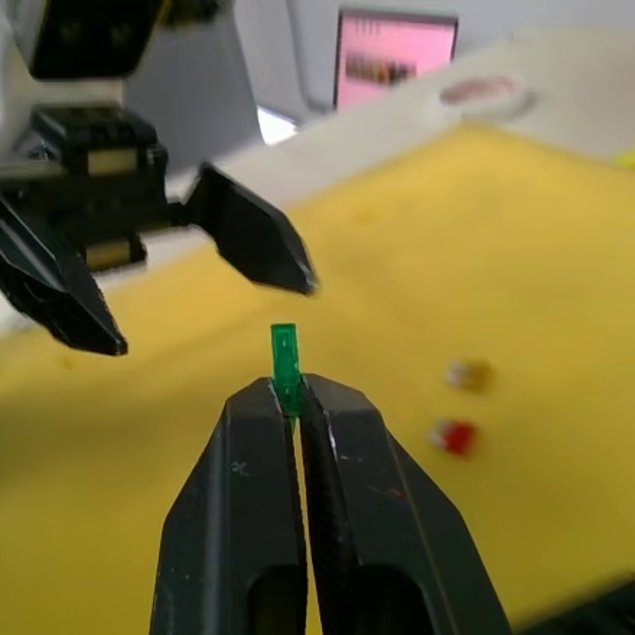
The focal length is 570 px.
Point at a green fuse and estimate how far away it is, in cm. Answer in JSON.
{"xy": [286, 381], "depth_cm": 9.6}
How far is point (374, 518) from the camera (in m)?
0.063
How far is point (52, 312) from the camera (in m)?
0.151
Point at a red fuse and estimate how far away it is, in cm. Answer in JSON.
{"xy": [453, 436], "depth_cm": 28.9}
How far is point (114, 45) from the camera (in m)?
0.188
